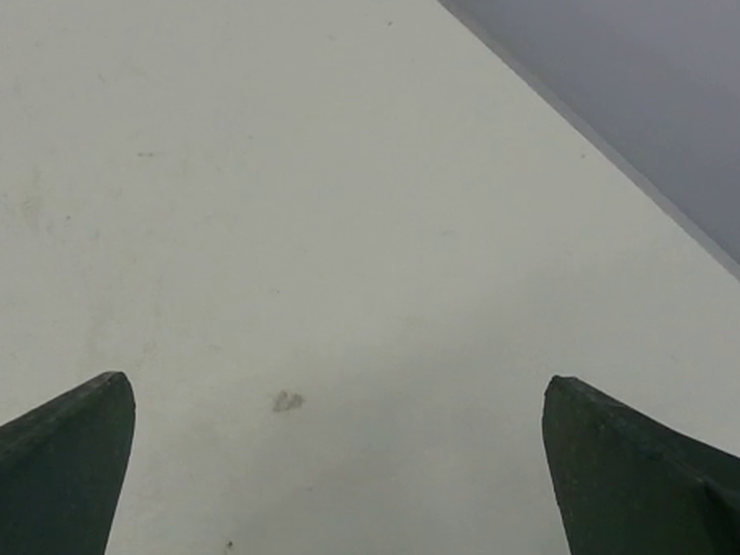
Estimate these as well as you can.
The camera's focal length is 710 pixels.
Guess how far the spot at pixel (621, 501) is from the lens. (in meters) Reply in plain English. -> The spot at pixel (621, 501) appears at a camera distance of 0.106m.
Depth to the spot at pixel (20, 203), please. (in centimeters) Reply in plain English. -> The spot at pixel (20, 203) sits 30.4cm from the camera.
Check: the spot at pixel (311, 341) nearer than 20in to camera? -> Yes
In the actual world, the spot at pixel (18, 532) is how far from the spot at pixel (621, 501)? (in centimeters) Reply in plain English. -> The 3D distance between the spot at pixel (18, 532) and the spot at pixel (621, 501) comes to 8.7cm.
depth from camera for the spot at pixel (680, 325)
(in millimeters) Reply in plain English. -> Measured from the camera, the spot at pixel (680, 325) is 275mm away.
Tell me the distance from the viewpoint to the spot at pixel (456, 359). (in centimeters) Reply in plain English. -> The spot at pixel (456, 359) lies at roughly 26.5cm from the camera.
